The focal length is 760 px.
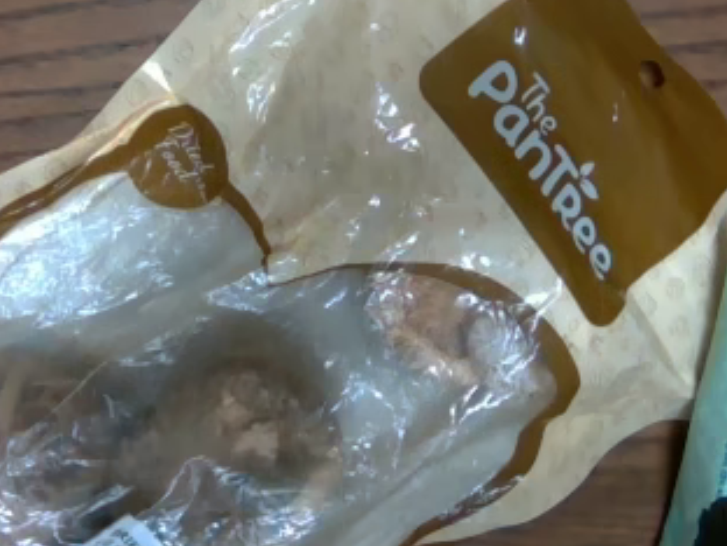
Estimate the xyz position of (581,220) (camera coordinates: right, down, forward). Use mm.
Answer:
(48, -12, 168)

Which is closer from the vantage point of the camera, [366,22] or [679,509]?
[366,22]

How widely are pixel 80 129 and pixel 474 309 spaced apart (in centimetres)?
10.1

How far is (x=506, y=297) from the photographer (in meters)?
0.16

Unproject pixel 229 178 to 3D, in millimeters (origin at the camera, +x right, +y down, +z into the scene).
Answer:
(-29, -21, 163)

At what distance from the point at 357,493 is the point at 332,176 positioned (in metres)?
0.07

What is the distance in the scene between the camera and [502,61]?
0.16m

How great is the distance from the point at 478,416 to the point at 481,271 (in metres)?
0.03

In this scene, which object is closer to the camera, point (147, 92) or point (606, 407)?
point (147, 92)

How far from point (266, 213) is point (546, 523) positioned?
4.24 inches

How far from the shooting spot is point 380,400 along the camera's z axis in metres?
0.17

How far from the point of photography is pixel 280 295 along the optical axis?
16.4cm

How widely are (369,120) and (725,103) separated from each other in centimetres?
9.5

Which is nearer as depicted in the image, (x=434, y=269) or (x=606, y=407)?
(x=434, y=269)

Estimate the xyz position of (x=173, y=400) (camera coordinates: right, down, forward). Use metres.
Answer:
(-0.041, 0.027, 0.163)

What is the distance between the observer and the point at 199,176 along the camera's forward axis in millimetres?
164

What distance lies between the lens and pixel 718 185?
18.1 cm

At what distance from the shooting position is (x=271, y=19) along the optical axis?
158mm

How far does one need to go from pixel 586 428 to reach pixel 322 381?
0.223 feet

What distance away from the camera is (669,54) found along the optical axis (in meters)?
0.19

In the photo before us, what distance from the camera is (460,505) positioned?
0.19 m
